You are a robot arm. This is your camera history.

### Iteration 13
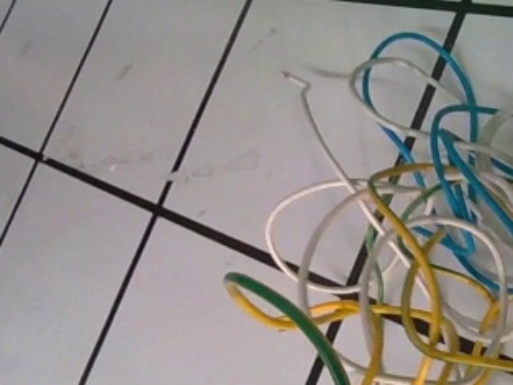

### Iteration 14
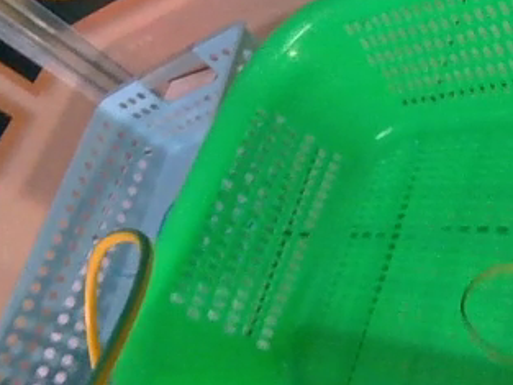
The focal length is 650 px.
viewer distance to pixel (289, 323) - 0.392 m.
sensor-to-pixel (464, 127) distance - 0.376 m.
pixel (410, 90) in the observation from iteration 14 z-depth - 0.392 m.
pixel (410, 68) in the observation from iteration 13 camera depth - 0.210 m.
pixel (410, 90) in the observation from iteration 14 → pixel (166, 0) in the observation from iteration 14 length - 0.312 m.
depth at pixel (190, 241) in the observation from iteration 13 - 0.250 m.
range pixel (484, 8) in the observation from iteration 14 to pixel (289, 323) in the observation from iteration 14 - 0.211 m.
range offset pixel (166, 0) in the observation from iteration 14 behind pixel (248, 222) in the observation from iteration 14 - 0.233 m.
